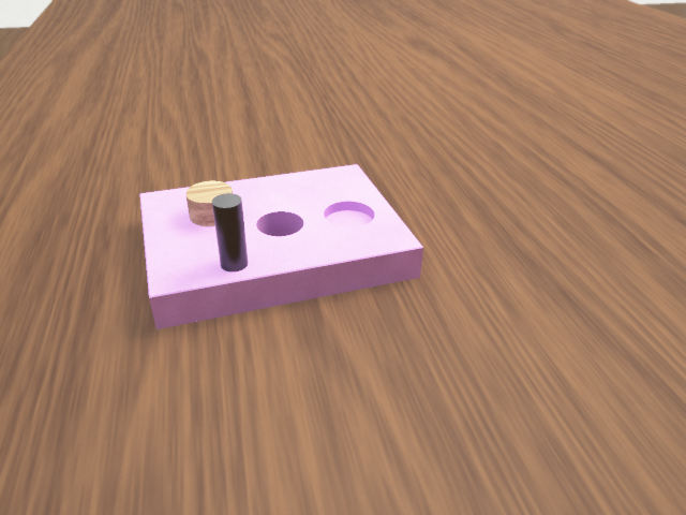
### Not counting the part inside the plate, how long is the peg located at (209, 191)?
13 mm.

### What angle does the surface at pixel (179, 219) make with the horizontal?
0°.

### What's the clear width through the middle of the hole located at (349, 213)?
25 mm.

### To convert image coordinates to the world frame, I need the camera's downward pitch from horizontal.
35°.

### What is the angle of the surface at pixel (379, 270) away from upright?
0°.

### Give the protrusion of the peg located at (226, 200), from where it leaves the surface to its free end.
32 mm.

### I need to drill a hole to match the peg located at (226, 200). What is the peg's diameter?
12 mm.

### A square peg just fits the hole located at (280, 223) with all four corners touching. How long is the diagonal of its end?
23 mm.

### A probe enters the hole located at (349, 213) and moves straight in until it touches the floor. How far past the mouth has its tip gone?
6 mm.

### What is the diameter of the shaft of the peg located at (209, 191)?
22 mm.

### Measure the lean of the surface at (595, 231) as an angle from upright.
90°.

